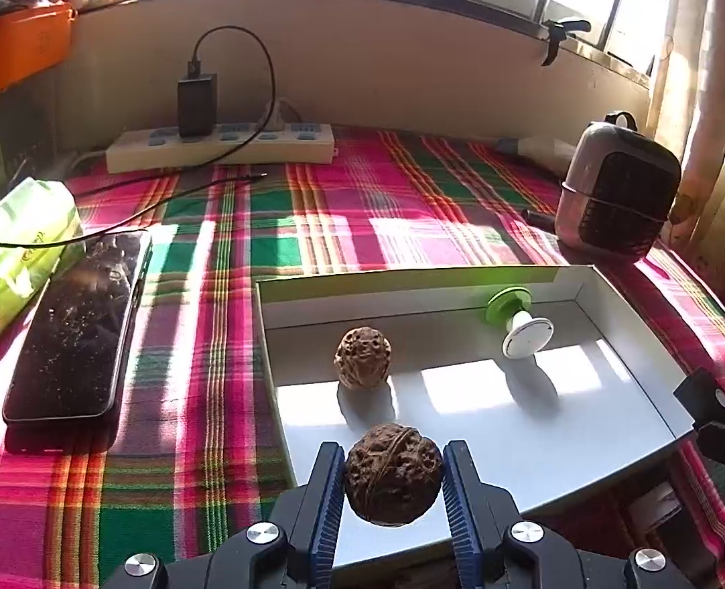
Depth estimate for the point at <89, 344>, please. 7.6 in from the camera.
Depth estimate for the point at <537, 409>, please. 8.3 in from the camera.
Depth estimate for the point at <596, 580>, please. 2.1 in from the camera.
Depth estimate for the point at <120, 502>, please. 5.6 in from the camera.
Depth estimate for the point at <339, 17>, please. 17.8 in from the camera.
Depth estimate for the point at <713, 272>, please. 28.9 in from the camera.
